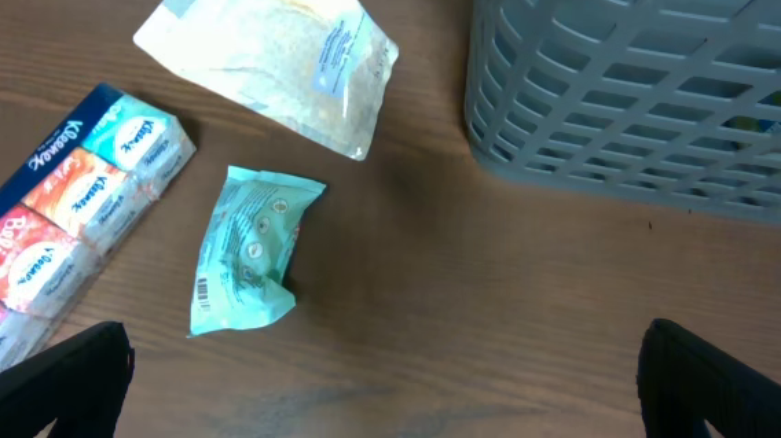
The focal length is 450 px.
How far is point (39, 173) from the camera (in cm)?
30.4
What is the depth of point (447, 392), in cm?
30.1
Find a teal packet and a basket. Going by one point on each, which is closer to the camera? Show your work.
Teal packet: pixel (241, 300), depth ≈ 28.5 cm
Basket: pixel (623, 81), depth ≈ 21.1 cm
Compare the depths: 21.1 < 28.5
Closer: basket
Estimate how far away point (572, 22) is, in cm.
19.1
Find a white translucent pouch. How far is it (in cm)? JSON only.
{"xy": [283, 47], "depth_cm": 38.6}
